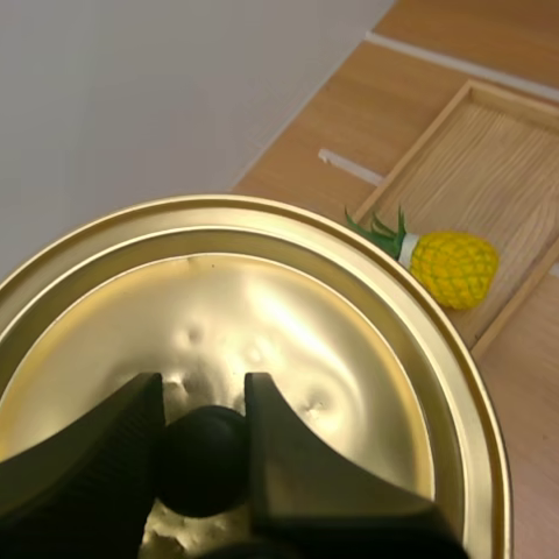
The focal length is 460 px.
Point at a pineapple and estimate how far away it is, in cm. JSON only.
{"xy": [455, 264], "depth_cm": 34.3}
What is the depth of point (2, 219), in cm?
34.4
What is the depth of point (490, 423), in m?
0.128
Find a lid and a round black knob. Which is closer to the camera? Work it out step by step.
Lid: pixel (202, 290), depth ≈ 15.0 cm
Round black knob: pixel (202, 457), depth ≈ 11.6 cm
Compare the depths: 11.6 < 15.0
Closer to the camera: round black knob
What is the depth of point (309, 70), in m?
0.511
